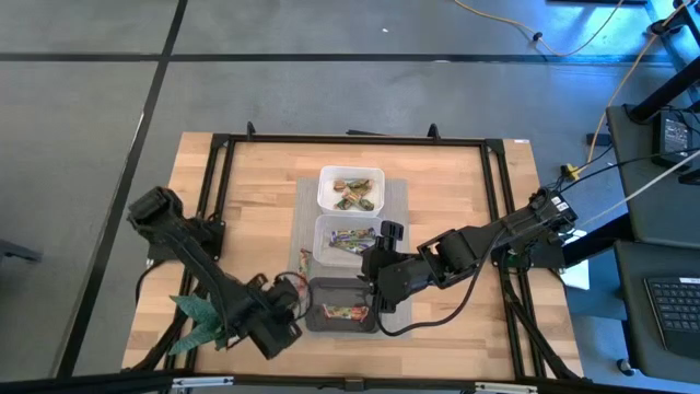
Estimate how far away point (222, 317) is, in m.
0.65
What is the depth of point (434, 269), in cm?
58.3
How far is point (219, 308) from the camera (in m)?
0.64
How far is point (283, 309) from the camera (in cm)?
78.2
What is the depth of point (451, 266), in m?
0.58
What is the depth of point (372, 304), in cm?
67.9
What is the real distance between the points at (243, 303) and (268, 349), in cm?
10.2
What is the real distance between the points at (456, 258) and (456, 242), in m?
0.03
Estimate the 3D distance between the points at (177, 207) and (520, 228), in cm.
63.3
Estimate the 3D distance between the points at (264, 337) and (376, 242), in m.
0.29
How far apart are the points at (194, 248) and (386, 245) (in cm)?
36.8
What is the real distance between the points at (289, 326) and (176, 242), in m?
0.31
